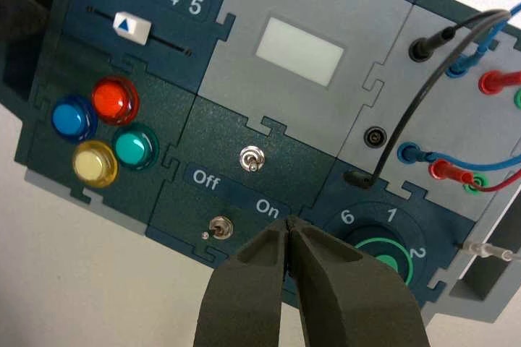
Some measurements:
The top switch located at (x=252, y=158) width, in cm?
1.7 cm

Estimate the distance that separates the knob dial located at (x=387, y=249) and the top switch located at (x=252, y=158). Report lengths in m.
0.102 m

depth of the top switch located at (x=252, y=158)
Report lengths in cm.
20.4 cm

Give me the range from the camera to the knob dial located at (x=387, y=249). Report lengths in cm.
18.7 cm

